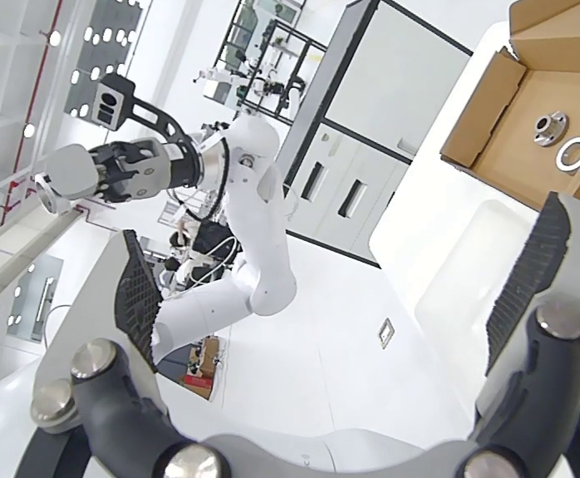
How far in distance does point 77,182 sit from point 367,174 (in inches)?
34.62

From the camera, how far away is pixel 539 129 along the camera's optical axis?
1.757ft

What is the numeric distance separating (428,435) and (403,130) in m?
1.45

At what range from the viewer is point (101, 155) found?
1.452 ft

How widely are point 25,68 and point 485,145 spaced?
231.49 inches

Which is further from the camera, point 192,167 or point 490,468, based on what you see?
point 192,167

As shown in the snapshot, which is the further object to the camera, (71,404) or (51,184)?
(51,184)

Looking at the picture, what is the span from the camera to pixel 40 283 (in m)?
6.08

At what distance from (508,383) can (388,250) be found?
35.40 inches

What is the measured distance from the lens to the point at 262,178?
1.894 ft

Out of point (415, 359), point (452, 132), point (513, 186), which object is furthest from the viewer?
point (415, 359)

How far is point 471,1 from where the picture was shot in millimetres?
2495

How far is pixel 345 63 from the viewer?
103.4 cm

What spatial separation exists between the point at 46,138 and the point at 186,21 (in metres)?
2.49

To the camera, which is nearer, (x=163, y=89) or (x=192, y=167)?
(x=192, y=167)

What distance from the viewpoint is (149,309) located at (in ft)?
0.37

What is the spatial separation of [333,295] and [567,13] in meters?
3.11

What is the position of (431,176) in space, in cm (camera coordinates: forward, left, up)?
(83.7, -29.7, 13.4)

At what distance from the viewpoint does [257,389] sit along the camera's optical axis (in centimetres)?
413.2

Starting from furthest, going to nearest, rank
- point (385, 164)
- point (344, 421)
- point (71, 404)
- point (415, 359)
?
point (344, 421) → point (415, 359) → point (385, 164) → point (71, 404)

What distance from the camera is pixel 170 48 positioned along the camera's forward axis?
564.9cm

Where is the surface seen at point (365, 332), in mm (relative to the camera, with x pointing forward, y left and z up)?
(2811, -491, -660)

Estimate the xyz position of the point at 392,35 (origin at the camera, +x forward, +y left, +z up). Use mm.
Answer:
(1035, -267, 562)
